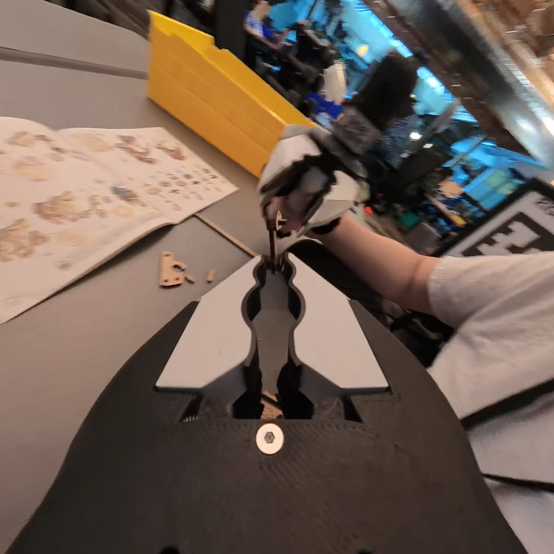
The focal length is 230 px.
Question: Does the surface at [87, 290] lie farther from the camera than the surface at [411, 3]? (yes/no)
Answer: no

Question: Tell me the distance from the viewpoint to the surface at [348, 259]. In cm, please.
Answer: about 40.0 cm

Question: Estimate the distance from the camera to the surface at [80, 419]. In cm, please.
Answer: about 12.2 cm

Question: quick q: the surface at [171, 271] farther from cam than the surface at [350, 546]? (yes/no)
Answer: yes

